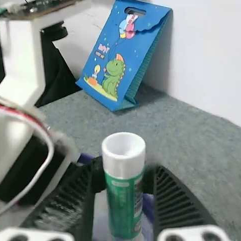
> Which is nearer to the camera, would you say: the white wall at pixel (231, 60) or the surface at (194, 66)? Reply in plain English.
Of the white wall at pixel (231, 60) and the surface at (194, 66), nearest the camera position is the white wall at pixel (231, 60).
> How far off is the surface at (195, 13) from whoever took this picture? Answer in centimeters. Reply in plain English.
From the lens, the surface at (195, 13) is about 45.6cm away.
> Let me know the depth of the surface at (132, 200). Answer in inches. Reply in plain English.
From the lens, the surface at (132, 200) is about 4.8in away.
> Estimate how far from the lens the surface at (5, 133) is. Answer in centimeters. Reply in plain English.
The camera is separated from the surface at (5, 133) by 15.0cm.
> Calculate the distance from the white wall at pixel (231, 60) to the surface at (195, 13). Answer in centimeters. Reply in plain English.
The straight-line distance between the white wall at pixel (231, 60) and the surface at (195, 13) is 12.1cm.
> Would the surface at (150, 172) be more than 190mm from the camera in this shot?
No
